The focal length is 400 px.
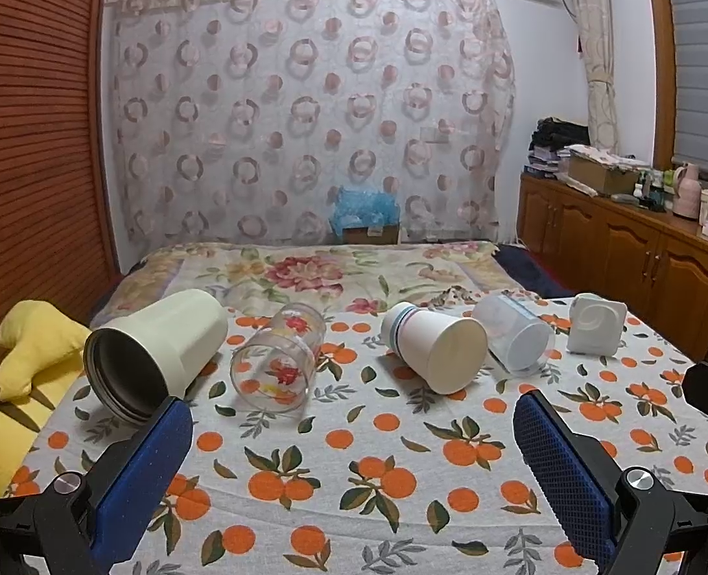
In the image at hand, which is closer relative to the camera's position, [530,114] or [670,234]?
[670,234]

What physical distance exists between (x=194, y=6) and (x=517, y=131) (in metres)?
1.999

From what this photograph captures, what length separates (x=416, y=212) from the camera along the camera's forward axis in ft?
7.346

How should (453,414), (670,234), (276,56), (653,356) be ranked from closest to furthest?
(453,414) < (653,356) < (670,234) < (276,56)

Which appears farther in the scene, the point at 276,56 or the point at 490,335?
the point at 276,56

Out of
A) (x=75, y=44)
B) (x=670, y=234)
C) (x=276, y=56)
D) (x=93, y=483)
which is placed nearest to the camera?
(x=93, y=483)

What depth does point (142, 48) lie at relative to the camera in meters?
1.682

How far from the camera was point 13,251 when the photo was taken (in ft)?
2.212

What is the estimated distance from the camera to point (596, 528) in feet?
0.193

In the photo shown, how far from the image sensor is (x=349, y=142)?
2081 millimetres

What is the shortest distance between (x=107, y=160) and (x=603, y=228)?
8.443 feet

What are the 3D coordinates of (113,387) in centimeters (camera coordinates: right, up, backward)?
(-20.8, -8.7, -29.3)

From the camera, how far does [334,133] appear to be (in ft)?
6.728

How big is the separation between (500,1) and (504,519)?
8.358 feet

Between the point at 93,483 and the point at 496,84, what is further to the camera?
the point at 496,84

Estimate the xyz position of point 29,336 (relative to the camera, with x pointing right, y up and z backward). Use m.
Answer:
(-0.487, -0.075, -0.449)

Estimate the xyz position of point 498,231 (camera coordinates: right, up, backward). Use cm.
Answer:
(87.6, 34.2, -230.1)

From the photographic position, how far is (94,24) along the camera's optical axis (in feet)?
2.862

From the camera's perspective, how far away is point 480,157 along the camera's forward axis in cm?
212.5

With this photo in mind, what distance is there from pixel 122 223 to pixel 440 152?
74.04 inches

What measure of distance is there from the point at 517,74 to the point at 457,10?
52.6cm

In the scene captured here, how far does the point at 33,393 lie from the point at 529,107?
2.554 metres

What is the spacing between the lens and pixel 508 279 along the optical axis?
128.9 centimetres
